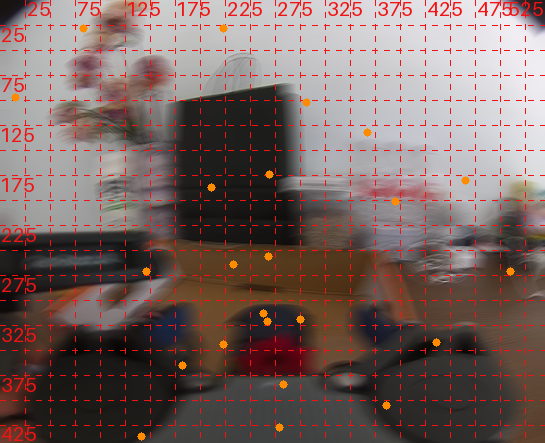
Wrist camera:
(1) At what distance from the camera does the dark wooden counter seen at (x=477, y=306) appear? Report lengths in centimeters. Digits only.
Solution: 27.7
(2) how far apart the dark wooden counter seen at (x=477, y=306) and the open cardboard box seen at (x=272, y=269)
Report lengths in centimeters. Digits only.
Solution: 31.6
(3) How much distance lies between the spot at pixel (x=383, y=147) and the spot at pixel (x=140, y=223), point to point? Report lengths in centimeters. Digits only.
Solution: 60.4
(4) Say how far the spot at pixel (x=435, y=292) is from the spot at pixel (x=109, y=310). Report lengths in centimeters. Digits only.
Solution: 45.4
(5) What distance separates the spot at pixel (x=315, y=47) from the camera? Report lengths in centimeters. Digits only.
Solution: 44.0
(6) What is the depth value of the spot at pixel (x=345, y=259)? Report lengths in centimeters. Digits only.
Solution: 31.9
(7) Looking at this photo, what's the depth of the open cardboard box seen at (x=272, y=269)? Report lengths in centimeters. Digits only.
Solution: 34.9
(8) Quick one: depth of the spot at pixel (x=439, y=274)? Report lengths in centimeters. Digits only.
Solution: 35.6
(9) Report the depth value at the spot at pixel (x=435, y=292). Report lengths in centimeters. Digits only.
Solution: 32.6
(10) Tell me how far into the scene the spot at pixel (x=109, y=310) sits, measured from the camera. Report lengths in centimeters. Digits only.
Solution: 25.5
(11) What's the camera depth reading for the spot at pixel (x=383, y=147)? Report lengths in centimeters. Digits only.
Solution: 48.0
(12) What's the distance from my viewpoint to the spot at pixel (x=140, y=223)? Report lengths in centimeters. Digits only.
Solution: 58.5
